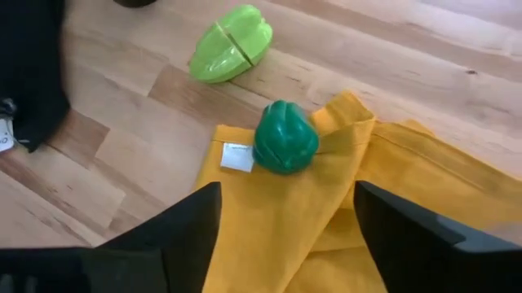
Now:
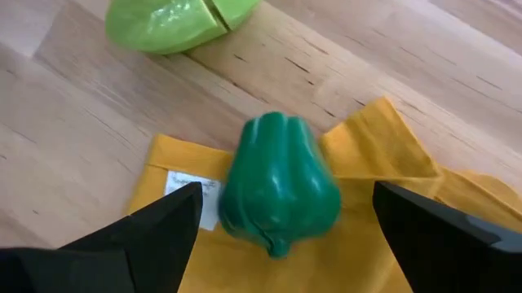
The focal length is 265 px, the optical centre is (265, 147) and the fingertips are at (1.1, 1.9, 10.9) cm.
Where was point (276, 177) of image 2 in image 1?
[279, 127]
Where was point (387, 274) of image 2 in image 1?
[351, 182]
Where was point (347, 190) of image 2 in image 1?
[328, 140]
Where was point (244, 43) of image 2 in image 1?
[261, 71]
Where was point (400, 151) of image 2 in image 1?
[357, 115]
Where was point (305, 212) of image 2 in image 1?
[296, 141]
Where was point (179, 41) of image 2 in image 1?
[226, 71]
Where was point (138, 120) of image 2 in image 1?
[204, 121]
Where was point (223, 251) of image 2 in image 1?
[257, 185]
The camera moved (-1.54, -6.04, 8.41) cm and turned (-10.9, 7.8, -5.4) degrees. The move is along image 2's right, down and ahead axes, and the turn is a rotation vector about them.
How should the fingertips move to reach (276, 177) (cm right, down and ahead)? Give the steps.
Same point in image 1: (279, 127)
Lens distortion: small
Without the rotation = (279, 127) rotated by (10.9, -7.8, 5.4) degrees = (247, 75)
Parallax in y = 75 - 177 = -102 px
Pixels from centre = 75 - 147 = -72 px
Depth = (focal length * move down - pixels from centre * move ahead) / parallax = (265 * (-6.04) - (-72) * 8.41) / (-102) = (-1600.6 - (-605.52)) / (-102) = -995.08 / (-102) = 9.8 cm
Right of the camera = (x - centre x) * depth / focal length = (276 - 265) * 9.8 / 265 = 0.4 cm
Down from the camera = (y - centre y) * depth / focal length = (177 - 147) * 9.8 / 265 = 1.1 cm
Offset = (right, down, depth) - fingertips = (0.4, 1.1, 9.8) - (1.1, 1.9, 10.9) = (-0.7, -0.8, -1.1) cm
Between the fingers? maybe
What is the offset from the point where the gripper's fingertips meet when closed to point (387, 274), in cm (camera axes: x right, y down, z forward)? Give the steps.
Same point in image 1: (351, 182)
Lens distortion: small
Without the rotation = (351, 182) rotated by (10.9, -7.8, 5.4) degrees = (311, 137)
Parallax in y = 137 - 274 = -137 px
Pixels from centre = 137 - 147 = -10 px
Depth = (focal length * move down - pixels from centre * move ahead) / parallax = (265 * (-6.04) - (-10) * 8.41) / (-137) = (-1600.6 - (-84.1)) / (-137) = -1516.5 / (-137) = 11.1 cm
Right of the camera = (x - centre x) * depth / focal length = (387 - 265) * 11.1 / 265 = 5.1 cm
Down from the camera = (y - centre y) * depth / focal length = (274 - 147) * 11.1 / 265 = 5.3 cm
Offset = (right, down, depth) - fingertips = (5.1, 5.3, 11.1) - (1.1, 1.9, 10.9) = (4.0, 3.4, 0.2) cm
Between the fingers? no
